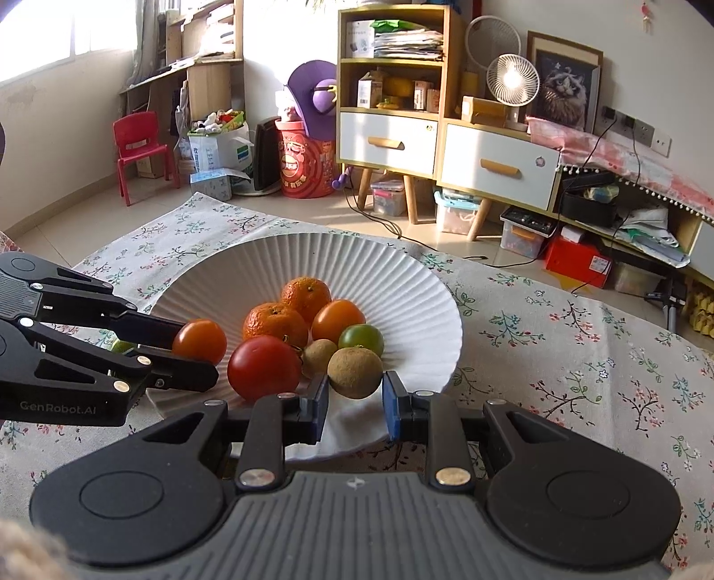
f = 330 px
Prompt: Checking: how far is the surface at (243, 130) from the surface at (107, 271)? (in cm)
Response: 136.7

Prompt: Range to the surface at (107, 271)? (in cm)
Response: 32.0

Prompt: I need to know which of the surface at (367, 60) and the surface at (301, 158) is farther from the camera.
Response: surface at (301, 158)

